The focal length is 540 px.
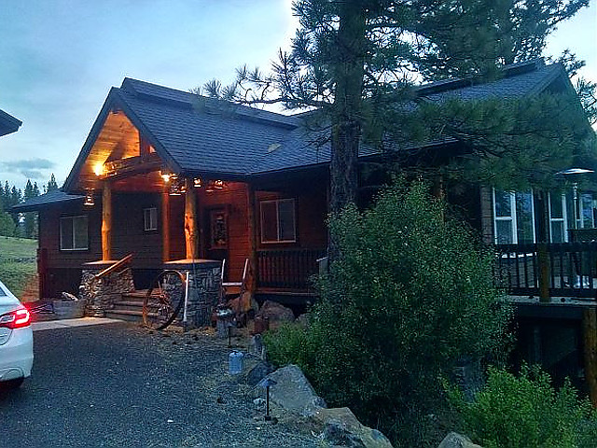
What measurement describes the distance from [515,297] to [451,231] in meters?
3.18

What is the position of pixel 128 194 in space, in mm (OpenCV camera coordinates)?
(-5254, -907, 16688)

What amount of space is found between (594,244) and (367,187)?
140 inches

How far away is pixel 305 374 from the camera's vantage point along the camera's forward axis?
6711 mm

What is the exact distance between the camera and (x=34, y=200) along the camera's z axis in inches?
798

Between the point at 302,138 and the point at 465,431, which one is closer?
the point at 465,431

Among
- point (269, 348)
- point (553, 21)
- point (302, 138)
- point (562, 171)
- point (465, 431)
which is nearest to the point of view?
point (465, 431)

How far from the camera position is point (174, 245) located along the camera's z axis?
50.4 ft

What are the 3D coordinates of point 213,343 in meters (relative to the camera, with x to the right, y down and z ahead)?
(-1.47, 2.07, 9.34)

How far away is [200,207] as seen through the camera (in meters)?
15.6

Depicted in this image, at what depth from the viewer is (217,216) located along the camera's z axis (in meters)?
15.4

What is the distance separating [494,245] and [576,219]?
5758mm

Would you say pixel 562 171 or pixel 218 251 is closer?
pixel 562 171

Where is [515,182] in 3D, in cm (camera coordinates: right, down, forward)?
(315, -60, 786)

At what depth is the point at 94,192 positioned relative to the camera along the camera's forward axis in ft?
46.5

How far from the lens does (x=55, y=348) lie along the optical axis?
354 inches

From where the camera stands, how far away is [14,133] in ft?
31.4

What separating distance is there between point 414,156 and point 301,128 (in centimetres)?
232

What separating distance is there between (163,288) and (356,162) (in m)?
5.05

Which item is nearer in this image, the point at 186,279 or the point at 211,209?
the point at 186,279

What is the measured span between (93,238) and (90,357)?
10.2 m

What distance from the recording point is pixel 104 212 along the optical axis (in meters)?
13.5

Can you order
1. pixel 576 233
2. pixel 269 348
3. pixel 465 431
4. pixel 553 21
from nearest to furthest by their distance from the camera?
pixel 465 431 → pixel 269 348 → pixel 576 233 → pixel 553 21
